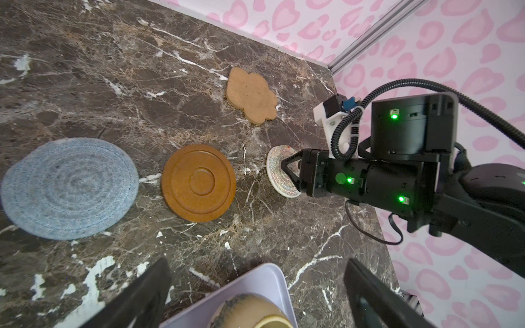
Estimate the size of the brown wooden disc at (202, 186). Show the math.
Real size ≈ 10.7 cm
Opposite edges: (171, 156), (226, 210)
Size in the image = √((226 − 171)² + (210 − 156)²) = 77 px
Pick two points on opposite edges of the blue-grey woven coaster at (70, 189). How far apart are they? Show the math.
Real size ≈ 10.3 cm
Opposite edges: (60, 139), (79, 237)
Size in the image = √((79 − 60)² + (237 − 139)²) = 100 px
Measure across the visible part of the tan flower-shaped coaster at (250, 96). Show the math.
Real size ≈ 12.4 cm
Opposite edges: (229, 74), (275, 117)
Size in the image = √((275 − 229)² + (117 − 74)²) = 63 px
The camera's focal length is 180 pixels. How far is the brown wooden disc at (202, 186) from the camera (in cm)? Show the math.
Depth = focal length × real size / size in the image = 180 × 10.7 / 77 = 25.0 cm
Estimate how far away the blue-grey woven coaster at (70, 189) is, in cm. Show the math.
Depth = focal length × real size / size in the image = 180 × 10.3 / 100 = 18.5 cm
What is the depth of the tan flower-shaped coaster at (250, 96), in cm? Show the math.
Depth = focal length × real size / size in the image = 180 × 12.4 / 63 = 35.4 cm
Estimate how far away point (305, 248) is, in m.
0.36
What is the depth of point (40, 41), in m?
0.22
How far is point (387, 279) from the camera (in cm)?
47.9
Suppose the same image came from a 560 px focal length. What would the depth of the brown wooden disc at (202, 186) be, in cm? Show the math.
Depth = focal length × real size / size in the image = 560 × 10.7 / 77 = 77.8 cm
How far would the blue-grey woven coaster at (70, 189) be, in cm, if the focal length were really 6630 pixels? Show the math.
Depth = focal length × real size / size in the image = 6630 × 10.3 / 100 = 682.9 cm
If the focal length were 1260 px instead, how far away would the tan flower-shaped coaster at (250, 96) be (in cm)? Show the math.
Depth = focal length × real size / size in the image = 1260 × 12.4 / 63 = 248.0 cm
